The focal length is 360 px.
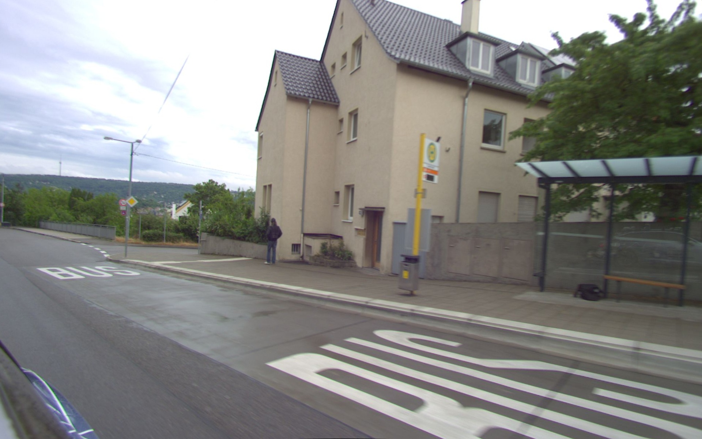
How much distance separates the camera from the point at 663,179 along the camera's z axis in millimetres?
7031

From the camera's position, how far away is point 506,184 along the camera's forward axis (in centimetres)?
1417

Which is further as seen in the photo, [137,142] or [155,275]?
[137,142]

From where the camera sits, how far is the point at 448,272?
34.8ft

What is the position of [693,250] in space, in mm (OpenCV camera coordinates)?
(6436, 584, 6755)

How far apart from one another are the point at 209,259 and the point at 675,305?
55.3 feet

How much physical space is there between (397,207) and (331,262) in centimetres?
343

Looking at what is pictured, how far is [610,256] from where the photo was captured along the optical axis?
24.9 feet

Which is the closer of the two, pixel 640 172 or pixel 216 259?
pixel 640 172

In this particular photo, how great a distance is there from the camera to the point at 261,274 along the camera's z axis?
11.4 m

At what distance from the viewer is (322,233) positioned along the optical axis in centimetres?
1651

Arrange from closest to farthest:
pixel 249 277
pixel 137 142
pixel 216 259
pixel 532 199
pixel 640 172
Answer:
pixel 640 172 < pixel 249 277 < pixel 532 199 < pixel 216 259 < pixel 137 142

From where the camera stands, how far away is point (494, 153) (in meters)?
13.8

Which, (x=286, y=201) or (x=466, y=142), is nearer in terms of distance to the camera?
(x=466, y=142)

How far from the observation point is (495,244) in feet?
31.9

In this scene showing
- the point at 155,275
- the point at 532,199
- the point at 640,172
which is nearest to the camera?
the point at 640,172

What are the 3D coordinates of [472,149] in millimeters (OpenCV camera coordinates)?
(4627, -2427, 13326)

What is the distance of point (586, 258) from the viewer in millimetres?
8297

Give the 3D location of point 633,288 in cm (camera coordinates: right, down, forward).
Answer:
(610, 145, 775)

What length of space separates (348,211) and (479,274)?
266 inches

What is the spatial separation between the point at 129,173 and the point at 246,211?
1699cm

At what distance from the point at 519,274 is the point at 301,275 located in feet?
20.5

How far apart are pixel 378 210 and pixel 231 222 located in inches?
389
